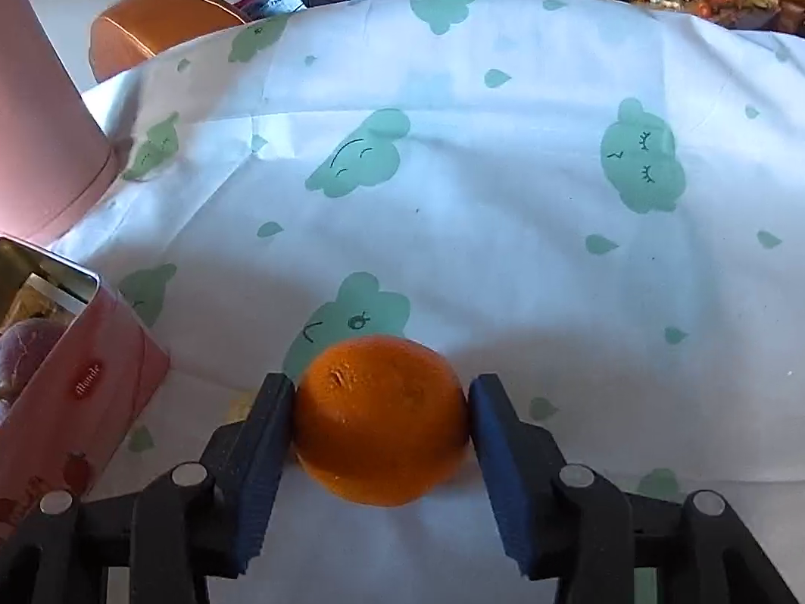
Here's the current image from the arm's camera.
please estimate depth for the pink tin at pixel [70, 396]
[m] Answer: 0.131 meters from the camera.
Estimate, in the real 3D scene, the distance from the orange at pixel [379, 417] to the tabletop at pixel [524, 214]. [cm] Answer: The distance is about 12.2 centimeters.
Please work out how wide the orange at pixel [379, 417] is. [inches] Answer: Best guess: 1.7 inches.
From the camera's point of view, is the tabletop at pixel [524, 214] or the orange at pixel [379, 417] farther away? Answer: The tabletop, by depth.
